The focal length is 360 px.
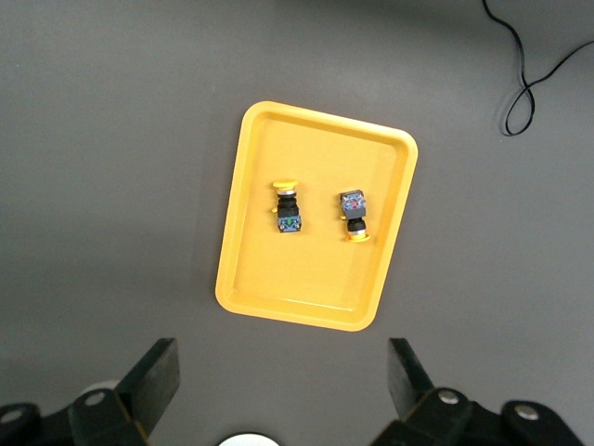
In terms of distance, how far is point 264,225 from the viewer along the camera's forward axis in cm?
57.8

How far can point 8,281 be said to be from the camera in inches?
22.99

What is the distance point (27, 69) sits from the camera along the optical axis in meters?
0.514

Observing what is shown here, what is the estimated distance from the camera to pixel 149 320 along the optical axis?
610 millimetres

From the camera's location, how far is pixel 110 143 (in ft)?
1.780

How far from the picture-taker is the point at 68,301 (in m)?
0.596

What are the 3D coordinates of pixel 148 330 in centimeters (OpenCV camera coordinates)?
(-26.0, 18.2, 61.4)

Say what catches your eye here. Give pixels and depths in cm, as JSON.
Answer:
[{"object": "yellow tray", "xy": [243, 224], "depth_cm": 57.6}]

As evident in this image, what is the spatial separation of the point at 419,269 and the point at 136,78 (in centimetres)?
53.7

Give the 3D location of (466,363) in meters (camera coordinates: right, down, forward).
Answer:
(0.307, 0.256, 0.655)

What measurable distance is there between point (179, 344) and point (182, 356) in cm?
2.4

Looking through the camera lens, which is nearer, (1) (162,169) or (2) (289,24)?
(2) (289,24)

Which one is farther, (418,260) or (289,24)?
(418,260)

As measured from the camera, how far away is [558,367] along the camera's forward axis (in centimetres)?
66.5

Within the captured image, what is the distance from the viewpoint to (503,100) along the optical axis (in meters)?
0.550

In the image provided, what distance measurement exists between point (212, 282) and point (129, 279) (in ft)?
0.447

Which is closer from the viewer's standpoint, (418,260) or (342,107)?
(342,107)

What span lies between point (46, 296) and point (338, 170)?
0.524m
